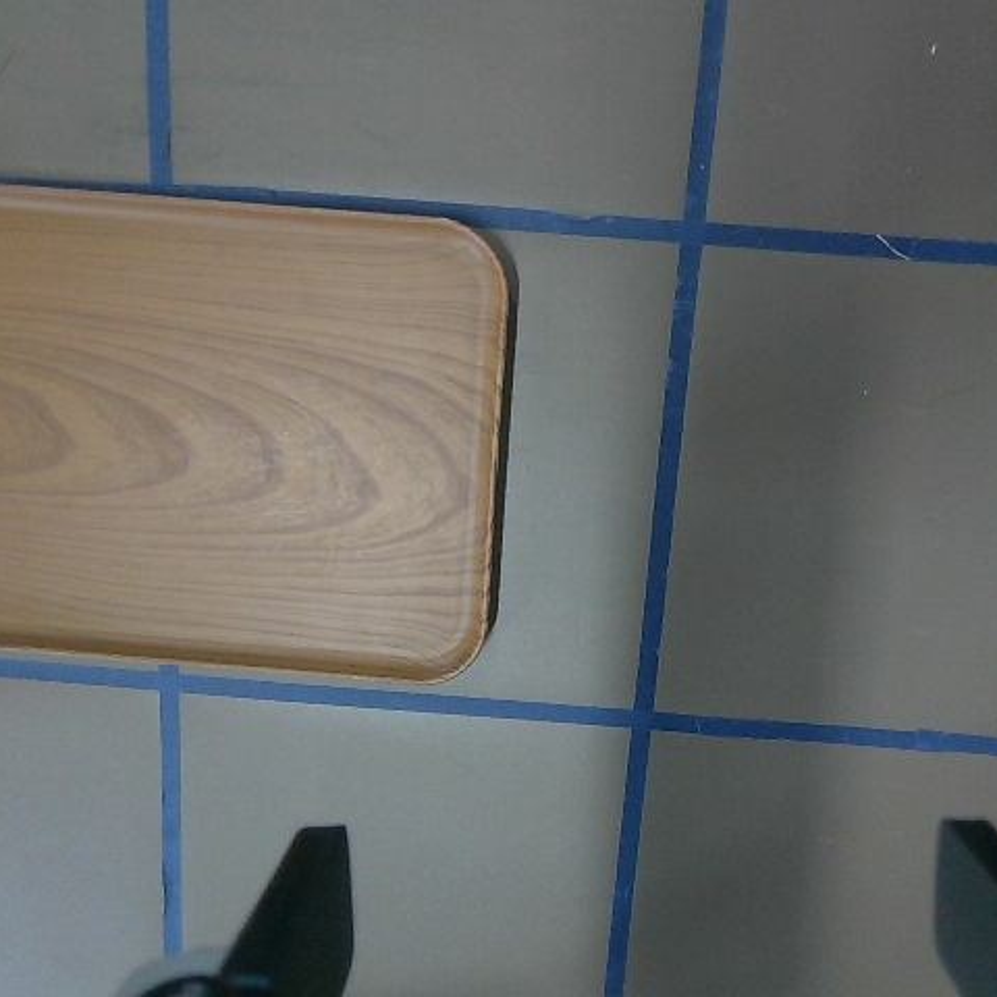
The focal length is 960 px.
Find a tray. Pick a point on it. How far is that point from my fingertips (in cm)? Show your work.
Where the fingertips would meet: at (636, 847), depth ≈ 16.0 cm
Tray: at (183, 426), depth ≈ 46.4 cm
Ahead = object depth - fingertip depth = 46.4 - 16.0 = 30.4 cm
Right of the fingertips ≈ -19.5 cm
Down from the fingertips ≈ -9.4 cm
Distance = sqrt(ahead^2 + right^2 + down^2) = sqrt(30.4^2 + (-19.5)^2 + (-9.4)^2) = 37.3 cm
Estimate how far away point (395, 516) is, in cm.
47.1
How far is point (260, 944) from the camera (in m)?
0.114
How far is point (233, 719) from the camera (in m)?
0.499
